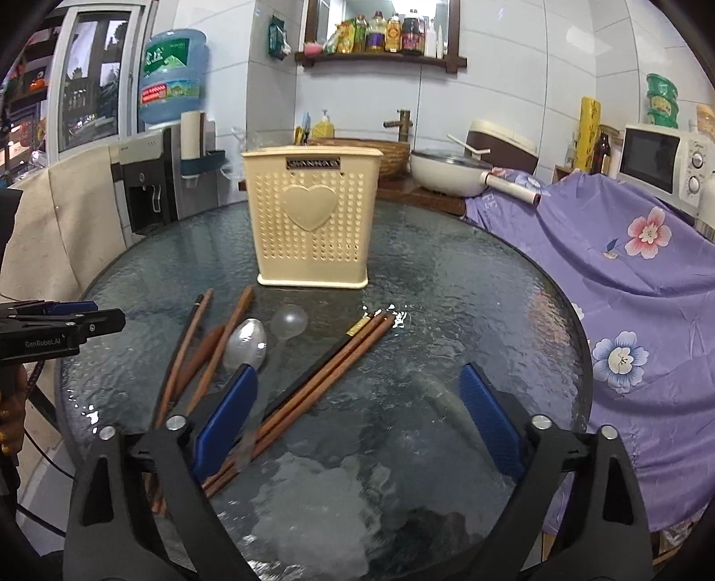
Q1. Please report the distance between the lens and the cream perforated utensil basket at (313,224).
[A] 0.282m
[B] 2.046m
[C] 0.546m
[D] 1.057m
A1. A

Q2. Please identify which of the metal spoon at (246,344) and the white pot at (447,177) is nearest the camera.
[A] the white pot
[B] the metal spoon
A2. B

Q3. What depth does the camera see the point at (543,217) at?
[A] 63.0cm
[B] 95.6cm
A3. A

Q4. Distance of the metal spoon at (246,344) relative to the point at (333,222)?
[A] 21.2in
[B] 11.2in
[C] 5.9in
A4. C

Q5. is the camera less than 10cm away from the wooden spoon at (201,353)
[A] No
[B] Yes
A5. A

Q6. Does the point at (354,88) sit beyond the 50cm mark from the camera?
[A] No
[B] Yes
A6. B

